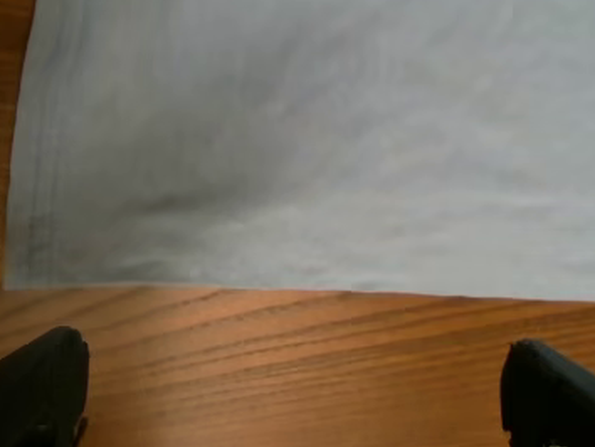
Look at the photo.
the cloth at column 429, row 76 vertical alignment error from the gripper's centerline, hand camera = 1 centimeter up
the cloth at column 429, row 76 side-to-side offset from the gripper axis = 5 centimeters to the right
TCP to the cloth at column 429, row 76 along tool axis = 14 centimeters
